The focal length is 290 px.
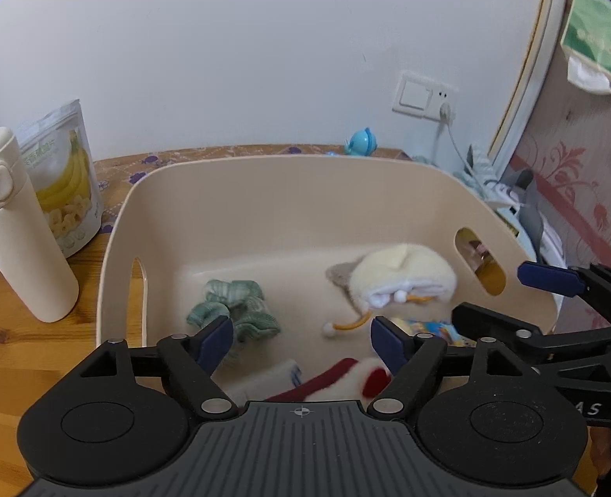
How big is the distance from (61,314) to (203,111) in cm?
36.6

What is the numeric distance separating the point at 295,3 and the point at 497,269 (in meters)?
0.455

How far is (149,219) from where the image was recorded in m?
0.197

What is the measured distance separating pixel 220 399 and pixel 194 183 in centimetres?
18.5

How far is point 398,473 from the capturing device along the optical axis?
0.130 feet

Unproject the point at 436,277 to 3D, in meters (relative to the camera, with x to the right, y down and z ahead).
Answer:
(0.118, 0.026, 0.244)

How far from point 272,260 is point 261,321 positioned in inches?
3.21

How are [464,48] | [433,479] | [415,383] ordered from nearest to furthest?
[433,479] < [415,383] < [464,48]

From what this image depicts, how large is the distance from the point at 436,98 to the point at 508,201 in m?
0.263

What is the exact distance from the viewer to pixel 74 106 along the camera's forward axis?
0.212 m

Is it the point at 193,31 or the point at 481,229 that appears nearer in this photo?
the point at 481,229

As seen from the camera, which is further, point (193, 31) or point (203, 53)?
point (203, 53)

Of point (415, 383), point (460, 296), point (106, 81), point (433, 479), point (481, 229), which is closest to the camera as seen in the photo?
point (433, 479)

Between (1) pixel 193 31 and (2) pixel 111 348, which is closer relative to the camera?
(2) pixel 111 348

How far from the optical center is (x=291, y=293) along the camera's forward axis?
0.272 meters

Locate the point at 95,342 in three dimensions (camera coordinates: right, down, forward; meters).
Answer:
(-0.186, 0.083, 0.199)

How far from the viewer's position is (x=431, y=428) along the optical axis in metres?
0.050

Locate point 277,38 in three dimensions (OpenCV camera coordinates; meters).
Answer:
(-0.042, -0.326, 0.367)

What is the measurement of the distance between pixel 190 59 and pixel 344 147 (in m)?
0.296

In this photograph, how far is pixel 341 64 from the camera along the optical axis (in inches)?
16.86

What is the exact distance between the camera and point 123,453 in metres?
0.039

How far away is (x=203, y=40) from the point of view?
33.2 centimetres

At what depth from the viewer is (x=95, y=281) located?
24.2 centimetres
